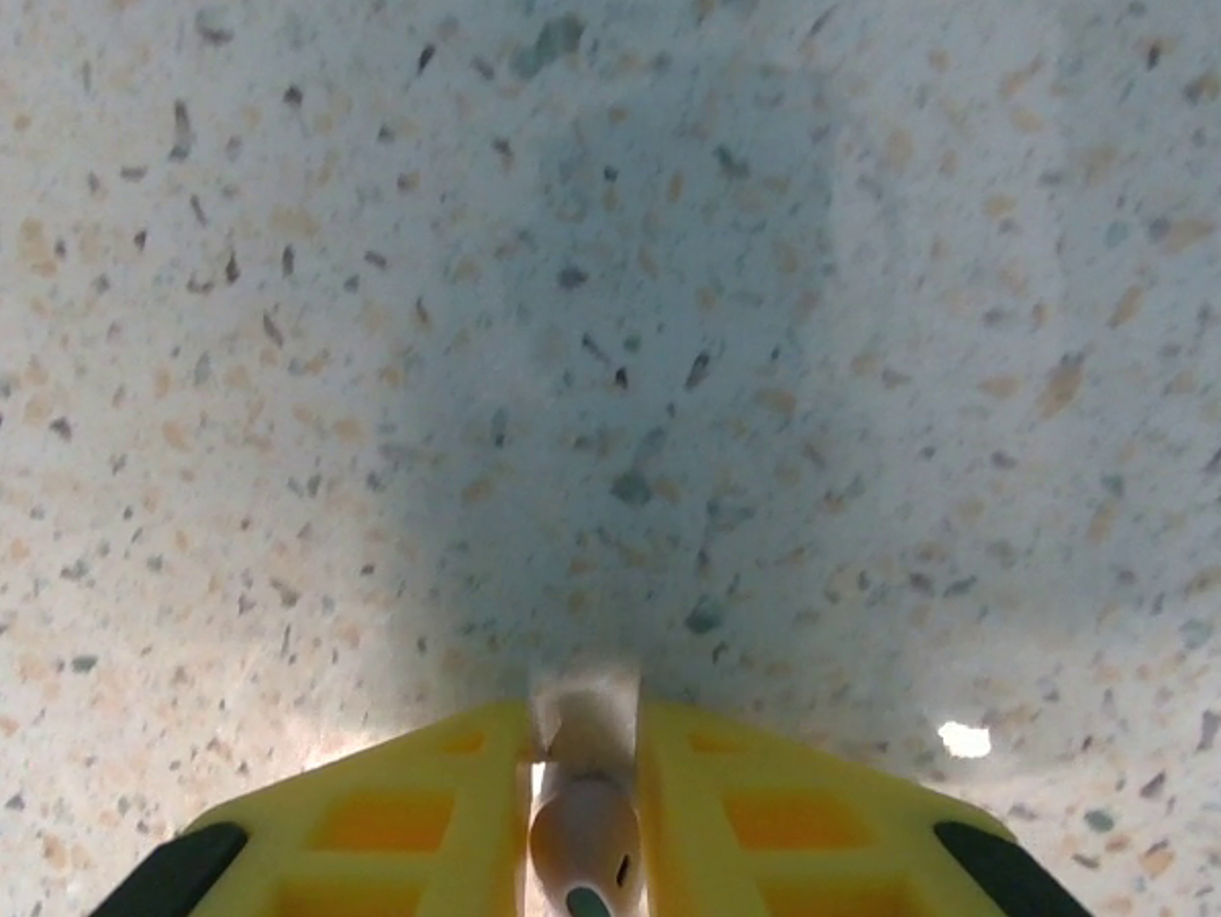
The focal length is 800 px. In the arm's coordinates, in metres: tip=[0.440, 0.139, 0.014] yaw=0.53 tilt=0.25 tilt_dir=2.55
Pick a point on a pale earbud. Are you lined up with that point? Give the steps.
Pale earbud: pixel (587, 836)
Going straight down, the gripper lands at: (583, 732)
Gap right in the picture ≈ 0.001 m
Gap up in the picture ≈ -0.008 m
Picture right, in the arm's axes = (cos(yaw), sin(yaw)) = (cos(0.53), sin(0.53)) = (0.863, 0.506)
Picture up, in the arm's axes = (-sin(yaw), cos(yaw)) = (-0.506, 0.863)
Move = gap right × picture right + gap up × picture up = 0.001 × (0.863, 0.506) + (-0.008) × (-0.506, 0.863) = (0.005, -0.006) m
Target = tip + move = (0.440, 0.139) + (0.005, -0.006) = (0.445, 0.133) m
Distance to move = √(0.005² + (-0.006)²) = 0.008 m
Lined up (within 0.02 m)? 0.008 < 0.02, so yes
